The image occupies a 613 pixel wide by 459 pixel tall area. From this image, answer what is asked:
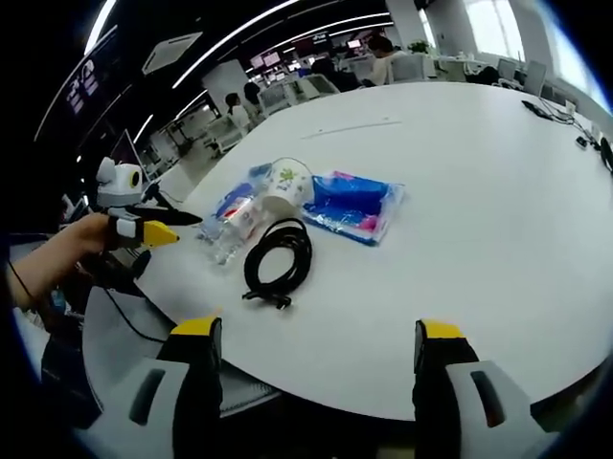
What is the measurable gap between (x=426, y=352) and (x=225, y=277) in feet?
0.972

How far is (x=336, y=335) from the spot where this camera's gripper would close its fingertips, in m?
0.071

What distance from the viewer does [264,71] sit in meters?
2.674

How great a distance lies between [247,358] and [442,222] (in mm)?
285

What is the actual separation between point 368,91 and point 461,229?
2.953ft

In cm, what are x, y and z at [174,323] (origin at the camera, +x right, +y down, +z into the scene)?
(-25.8, 16.6, 27.6)

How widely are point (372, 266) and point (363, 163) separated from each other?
22.2cm

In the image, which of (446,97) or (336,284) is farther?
(446,97)

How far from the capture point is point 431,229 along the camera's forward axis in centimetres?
21.6

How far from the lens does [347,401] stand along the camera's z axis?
133 mm

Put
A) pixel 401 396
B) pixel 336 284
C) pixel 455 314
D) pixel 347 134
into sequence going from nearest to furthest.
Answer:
pixel 401 396
pixel 455 314
pixel 336 284
pixel 347 134

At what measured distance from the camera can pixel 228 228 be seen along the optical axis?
297 mm

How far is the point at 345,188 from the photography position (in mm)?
274

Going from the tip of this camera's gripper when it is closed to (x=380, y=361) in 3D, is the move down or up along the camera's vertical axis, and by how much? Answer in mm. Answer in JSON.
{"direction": "down", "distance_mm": 61}

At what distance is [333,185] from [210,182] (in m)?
0.560

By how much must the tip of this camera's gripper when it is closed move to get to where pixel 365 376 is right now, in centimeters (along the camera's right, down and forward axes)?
(3.3, 7.3, 1.6)

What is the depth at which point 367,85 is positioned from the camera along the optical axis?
68.94 inches

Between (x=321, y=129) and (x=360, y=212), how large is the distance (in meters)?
0.417

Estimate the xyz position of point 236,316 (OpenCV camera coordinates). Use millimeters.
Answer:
(-105, 111, 236)

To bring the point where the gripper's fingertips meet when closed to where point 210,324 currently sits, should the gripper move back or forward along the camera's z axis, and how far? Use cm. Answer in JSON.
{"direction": "back", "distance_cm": 4.1}

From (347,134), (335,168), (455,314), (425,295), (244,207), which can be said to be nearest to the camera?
(455,314)

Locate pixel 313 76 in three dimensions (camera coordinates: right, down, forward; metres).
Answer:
(-0.021, -1.652, 1.644)

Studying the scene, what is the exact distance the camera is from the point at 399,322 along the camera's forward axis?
0.545 ft

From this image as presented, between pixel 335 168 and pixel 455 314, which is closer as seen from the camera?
pixel 455 314

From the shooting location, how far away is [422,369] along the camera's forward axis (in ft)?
0.207

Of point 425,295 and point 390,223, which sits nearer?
point 425,295

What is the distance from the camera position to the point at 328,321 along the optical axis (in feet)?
0.637
